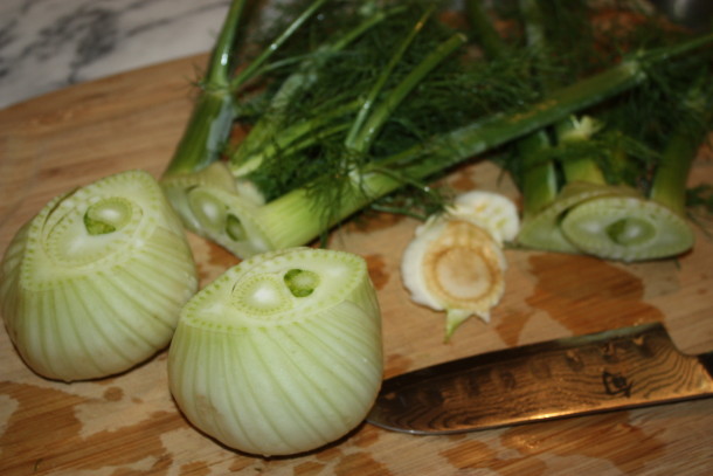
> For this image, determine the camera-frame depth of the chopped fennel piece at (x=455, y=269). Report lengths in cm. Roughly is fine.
Roughly 51 cm.
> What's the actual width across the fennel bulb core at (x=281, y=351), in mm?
Roughly 88 mm.
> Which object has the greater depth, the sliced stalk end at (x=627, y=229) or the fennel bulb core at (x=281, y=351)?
The sliced stalk end.
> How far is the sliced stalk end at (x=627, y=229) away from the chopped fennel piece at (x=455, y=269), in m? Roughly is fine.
Roughly 0.08 m.
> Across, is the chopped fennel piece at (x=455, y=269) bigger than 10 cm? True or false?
False.
